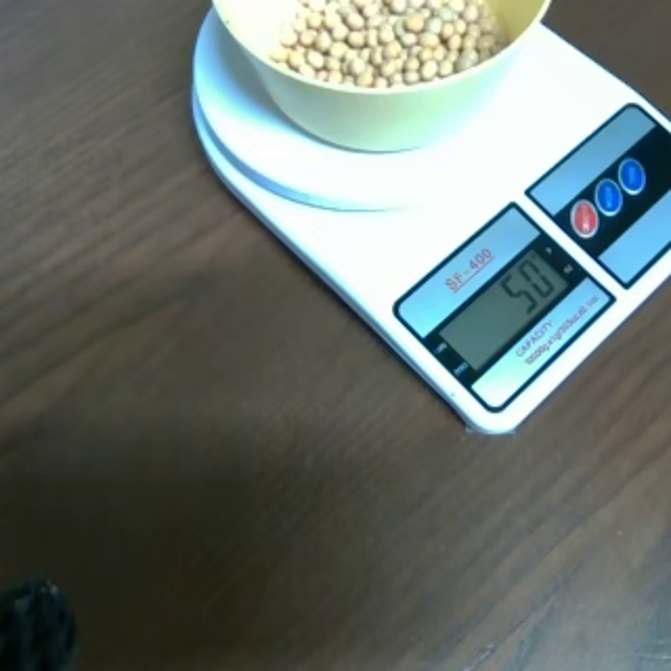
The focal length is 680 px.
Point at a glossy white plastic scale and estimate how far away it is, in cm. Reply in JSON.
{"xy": [374, 212], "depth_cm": 26.0}
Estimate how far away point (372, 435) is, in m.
0.252
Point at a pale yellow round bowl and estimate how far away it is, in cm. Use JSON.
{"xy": [363, 118], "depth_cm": 22.4}
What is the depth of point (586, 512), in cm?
24.1
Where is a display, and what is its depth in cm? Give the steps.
Pixel: (518, 296)
Opposite edges: (486, 290), (523, 330)
Apparent size = sqrt((523 - 486)**2 + (330 - 290)**2) = 54 px
Physical size ~ 2.0 cm
Distance = focal length * physical size / apparent size = 680 * 2.0 / 54 = 25.2 cm
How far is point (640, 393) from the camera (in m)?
0.258
